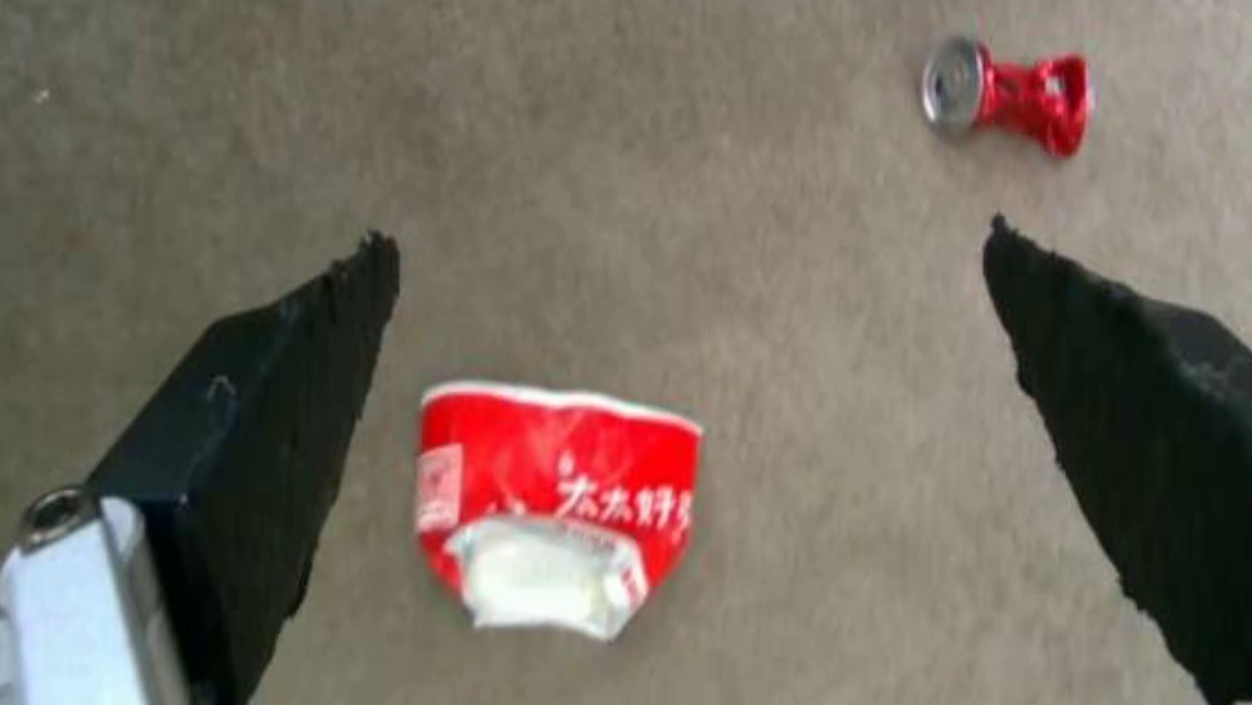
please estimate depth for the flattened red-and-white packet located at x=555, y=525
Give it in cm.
37.3
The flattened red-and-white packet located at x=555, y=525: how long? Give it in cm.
14.4
